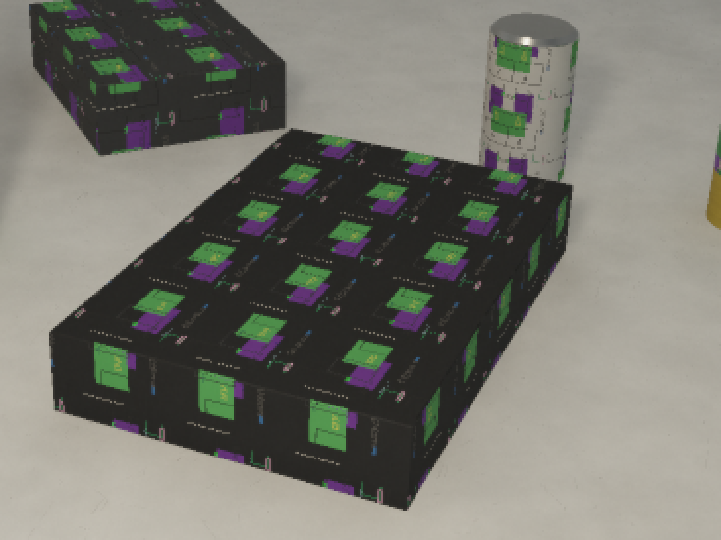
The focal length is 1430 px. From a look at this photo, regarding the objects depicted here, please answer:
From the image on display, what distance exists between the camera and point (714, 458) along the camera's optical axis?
797 mm

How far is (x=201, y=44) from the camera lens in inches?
46.19

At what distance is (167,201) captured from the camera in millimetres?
1051

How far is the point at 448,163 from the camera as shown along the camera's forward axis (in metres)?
0.998

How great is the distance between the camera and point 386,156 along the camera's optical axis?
100.6 cm

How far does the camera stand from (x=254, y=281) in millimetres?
844

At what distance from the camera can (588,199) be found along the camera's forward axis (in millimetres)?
1079

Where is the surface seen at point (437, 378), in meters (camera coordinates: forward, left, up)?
(0.761, -0.041, -0.057)

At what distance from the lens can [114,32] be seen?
3.905 feet

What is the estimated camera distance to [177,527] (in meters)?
0.731

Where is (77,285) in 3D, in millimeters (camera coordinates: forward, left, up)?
(939, 184, -10)
